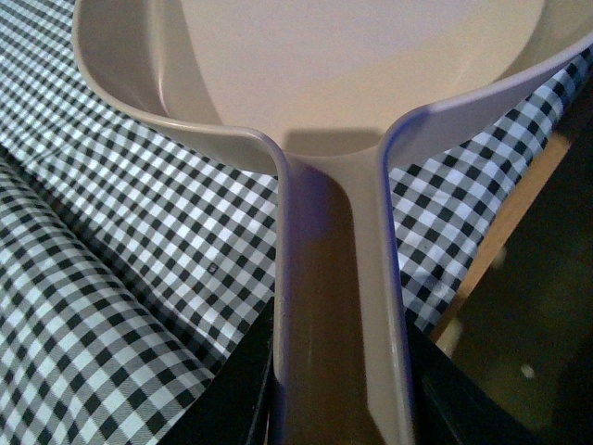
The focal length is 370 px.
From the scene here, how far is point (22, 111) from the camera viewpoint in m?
0.498

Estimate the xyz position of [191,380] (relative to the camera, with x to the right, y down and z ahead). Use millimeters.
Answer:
(-70, 103, 247)

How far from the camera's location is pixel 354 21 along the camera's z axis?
184 mm

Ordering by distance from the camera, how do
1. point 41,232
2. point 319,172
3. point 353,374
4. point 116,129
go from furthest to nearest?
point 116,129 > point 41,232 > point 319,172 > point 353,374

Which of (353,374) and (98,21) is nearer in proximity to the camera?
(353,374)

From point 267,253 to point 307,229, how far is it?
215 mm

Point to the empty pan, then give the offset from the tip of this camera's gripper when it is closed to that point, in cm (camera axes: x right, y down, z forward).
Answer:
(315, 66), offset (0.1, -10.2, 8.2)

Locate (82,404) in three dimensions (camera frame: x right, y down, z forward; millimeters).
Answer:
(-136, 113, 234)

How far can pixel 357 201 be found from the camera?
10.5 cm

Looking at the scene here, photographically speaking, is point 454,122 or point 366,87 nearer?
point 454,122

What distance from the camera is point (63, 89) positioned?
0.487 m

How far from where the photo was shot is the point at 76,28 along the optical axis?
0.528 feet

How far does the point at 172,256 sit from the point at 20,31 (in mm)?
507

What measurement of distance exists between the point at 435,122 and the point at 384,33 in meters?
0.102

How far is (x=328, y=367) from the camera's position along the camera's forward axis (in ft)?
0.287

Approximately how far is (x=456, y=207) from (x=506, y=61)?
0.474 feet

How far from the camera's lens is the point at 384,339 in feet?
0.262

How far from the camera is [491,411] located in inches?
2.66
